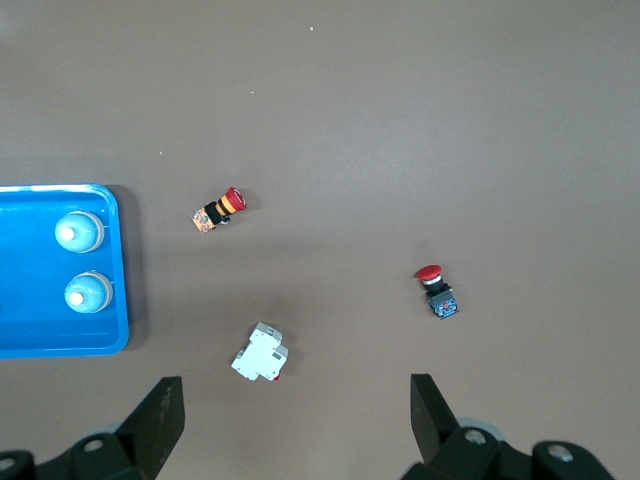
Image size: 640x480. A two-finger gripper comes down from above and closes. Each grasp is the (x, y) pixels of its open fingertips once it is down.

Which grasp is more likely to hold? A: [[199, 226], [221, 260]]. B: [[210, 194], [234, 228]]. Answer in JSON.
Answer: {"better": "B", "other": "finger_hits_object"}

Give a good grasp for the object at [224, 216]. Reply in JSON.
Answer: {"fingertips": [[211, 195], [233, 226]]}

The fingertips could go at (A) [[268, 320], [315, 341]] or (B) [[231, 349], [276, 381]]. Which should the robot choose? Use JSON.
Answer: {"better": "B", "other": "slips"}

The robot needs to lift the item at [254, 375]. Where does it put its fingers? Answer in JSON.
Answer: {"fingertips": [[242, 339], [288, 364]]}

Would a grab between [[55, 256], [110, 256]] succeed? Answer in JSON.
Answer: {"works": false, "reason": "slips"}

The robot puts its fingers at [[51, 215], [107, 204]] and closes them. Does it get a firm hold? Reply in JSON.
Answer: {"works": false, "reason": "slips"}

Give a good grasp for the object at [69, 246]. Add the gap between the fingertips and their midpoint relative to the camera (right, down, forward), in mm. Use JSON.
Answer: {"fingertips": [[77, 204], [89, 258]], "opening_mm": 84, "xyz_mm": [-364, -15, 586]}

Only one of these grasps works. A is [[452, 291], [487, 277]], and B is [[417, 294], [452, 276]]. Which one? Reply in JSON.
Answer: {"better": "B", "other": "misses"}

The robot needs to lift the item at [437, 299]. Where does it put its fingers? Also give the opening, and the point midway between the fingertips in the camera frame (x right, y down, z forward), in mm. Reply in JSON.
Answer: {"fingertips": [[418, 297], [453, 282]], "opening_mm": 58, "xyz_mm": [178, 76, 604]}

